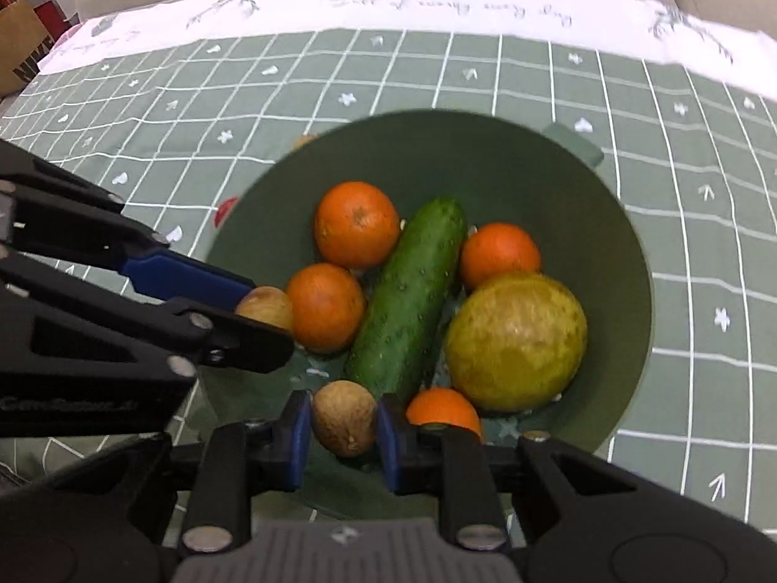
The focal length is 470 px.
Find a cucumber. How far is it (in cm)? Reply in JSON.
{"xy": [392, 350], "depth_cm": 21.1}
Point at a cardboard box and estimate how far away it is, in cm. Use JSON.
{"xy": [5, 52], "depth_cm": 131.6}
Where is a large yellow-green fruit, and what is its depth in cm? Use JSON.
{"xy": [516, 339], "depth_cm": 17.8}
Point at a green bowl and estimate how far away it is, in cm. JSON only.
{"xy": [537, 181], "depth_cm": 21.5}
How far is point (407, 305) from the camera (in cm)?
21.9
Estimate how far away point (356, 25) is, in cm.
42.0
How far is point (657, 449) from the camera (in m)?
0.191
